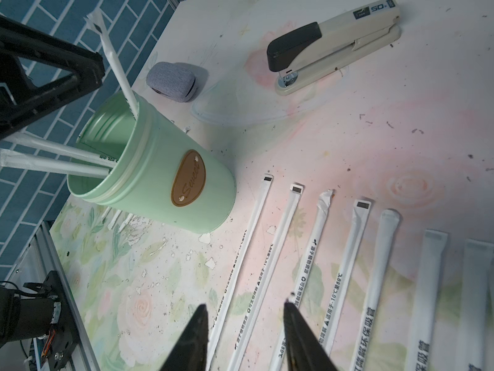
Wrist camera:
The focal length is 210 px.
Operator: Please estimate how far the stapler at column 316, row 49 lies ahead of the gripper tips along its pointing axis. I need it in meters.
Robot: 0.239 m
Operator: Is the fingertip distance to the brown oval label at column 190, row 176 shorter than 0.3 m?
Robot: Yes
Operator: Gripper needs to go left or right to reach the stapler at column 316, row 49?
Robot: Right
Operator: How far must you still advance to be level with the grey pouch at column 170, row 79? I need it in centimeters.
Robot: 40.9 cm
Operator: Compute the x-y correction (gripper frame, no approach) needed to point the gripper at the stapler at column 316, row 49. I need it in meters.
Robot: 0.091 m to the right, 0.120 m up
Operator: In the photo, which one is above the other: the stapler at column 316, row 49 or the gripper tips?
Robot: The stapler at column 316, row 49
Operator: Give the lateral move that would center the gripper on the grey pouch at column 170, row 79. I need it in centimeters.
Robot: 14.5 cm to the left
